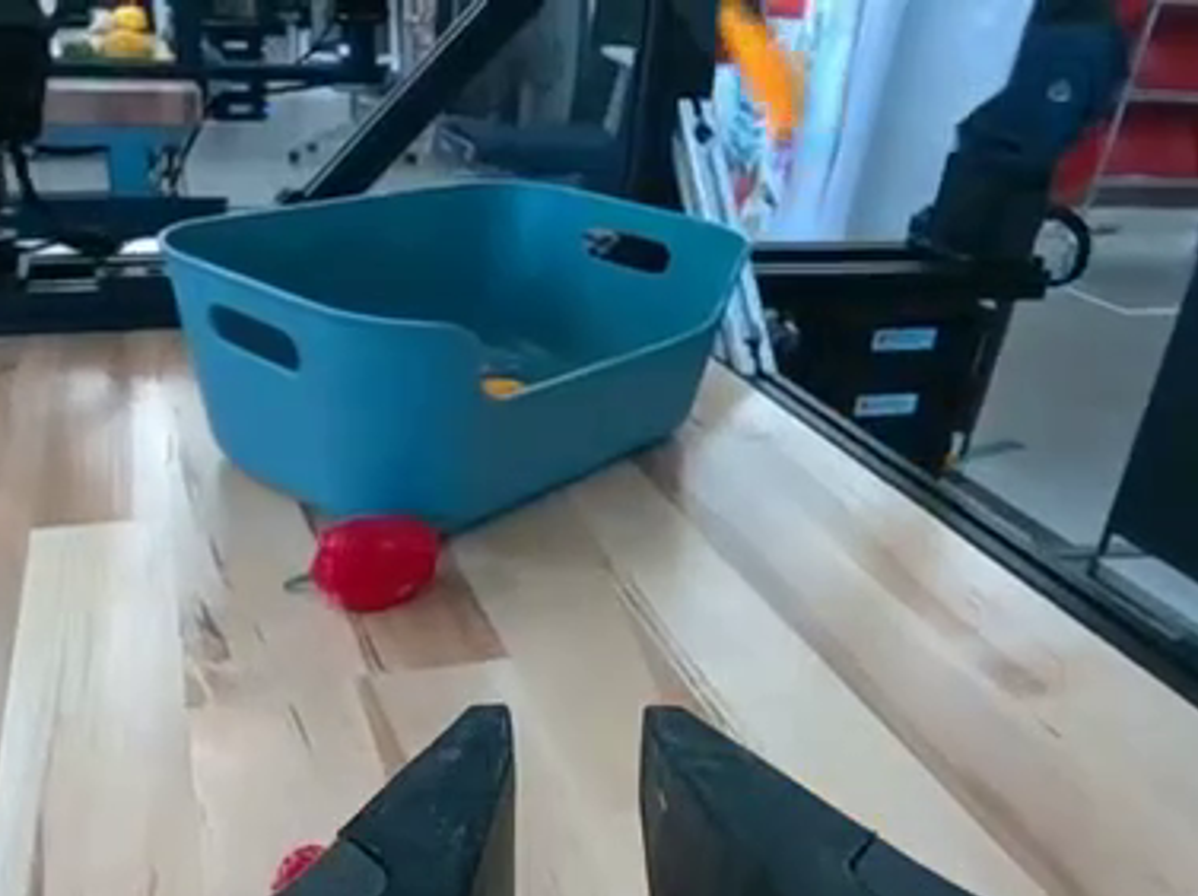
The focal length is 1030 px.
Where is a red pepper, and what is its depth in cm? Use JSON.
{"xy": [376, 551], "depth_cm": 29.9}
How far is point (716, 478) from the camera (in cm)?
39.7
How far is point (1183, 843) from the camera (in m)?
0.239
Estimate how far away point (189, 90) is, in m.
1.362
